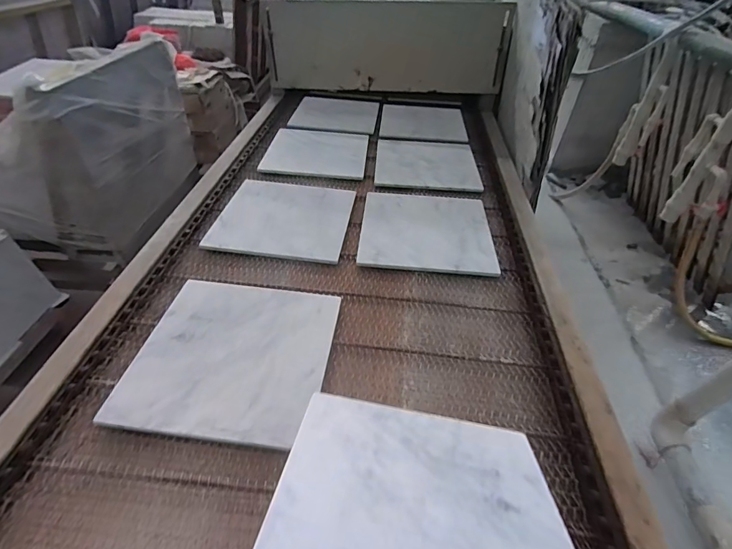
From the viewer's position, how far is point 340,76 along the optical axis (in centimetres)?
155.5

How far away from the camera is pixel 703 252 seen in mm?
1743

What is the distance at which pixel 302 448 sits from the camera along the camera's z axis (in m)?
0.472

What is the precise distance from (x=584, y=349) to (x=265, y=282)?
60.3 cm

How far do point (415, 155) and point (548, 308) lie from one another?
66.1 cm

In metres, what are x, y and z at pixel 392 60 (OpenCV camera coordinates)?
(0.097, -0.783, 1.499)

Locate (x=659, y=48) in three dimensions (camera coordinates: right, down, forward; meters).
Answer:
(1.294, -0.994, 1.809)

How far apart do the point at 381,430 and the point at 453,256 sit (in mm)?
463

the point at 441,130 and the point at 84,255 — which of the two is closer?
the point at 441,130

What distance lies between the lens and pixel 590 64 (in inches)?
89.38

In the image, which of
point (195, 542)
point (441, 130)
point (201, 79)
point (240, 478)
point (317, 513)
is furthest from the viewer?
point (201, 79)

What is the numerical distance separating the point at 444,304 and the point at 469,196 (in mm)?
423

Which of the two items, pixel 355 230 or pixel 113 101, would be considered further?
pixel 113 101

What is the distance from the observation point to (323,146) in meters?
1.246

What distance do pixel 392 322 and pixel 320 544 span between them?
1.399ft

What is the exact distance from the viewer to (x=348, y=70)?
5.058 feet

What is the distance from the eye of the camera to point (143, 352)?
66.2 cm

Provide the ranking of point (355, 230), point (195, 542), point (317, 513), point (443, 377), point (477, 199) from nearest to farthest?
point (317, 513) → point (195, 542) → point (443, 377) → point (355, 230) → point (477, 199)

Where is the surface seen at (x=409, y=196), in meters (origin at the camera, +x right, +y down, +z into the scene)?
(0.113, -0.202, 1.069)

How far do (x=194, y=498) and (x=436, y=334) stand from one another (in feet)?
1.452

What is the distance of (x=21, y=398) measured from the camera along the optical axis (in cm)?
60.5

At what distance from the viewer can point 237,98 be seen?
2.646 meters

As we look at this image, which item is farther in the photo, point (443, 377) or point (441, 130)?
point (441, 130)
